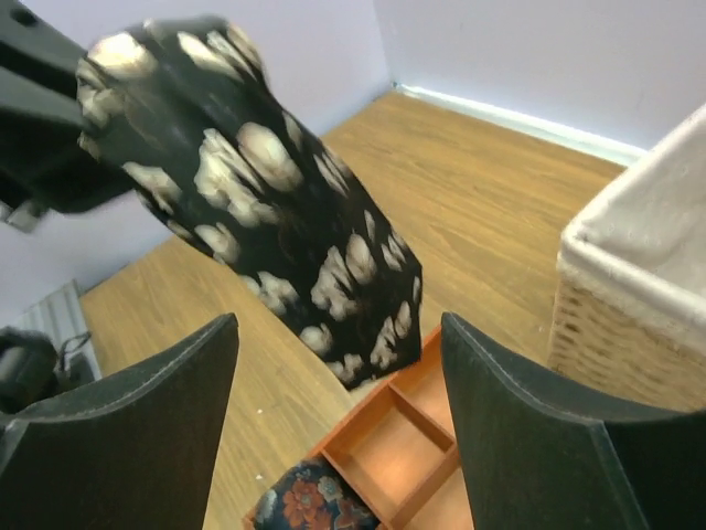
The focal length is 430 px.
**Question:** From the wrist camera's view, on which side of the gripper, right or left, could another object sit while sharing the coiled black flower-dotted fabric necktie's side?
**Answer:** left

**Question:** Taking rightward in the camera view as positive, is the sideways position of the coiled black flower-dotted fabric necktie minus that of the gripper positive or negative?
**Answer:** negative

